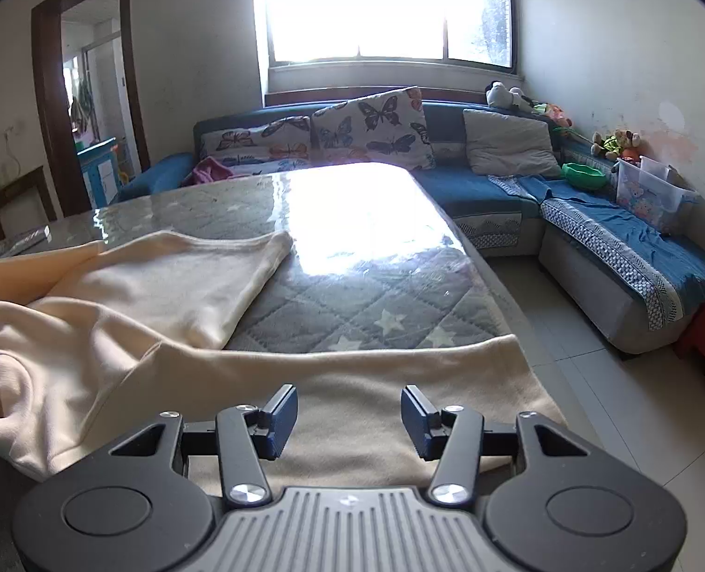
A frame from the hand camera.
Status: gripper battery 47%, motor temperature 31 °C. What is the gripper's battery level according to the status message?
47%
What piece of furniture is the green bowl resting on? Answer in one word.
Sofa
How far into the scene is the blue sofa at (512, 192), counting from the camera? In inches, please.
60.3 inches
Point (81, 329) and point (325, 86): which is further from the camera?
point (325, 86)
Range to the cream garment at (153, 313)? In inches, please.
9.9 inches
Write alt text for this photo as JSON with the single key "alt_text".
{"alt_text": "A gripper in front of a table with a cream garment spread on it, in a living room with a blue corner sofa beneath a bright window."}
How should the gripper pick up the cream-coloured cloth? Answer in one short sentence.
Pinch a raised fold or a loose edge and lift it slowly.
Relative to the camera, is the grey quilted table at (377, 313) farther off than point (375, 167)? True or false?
false
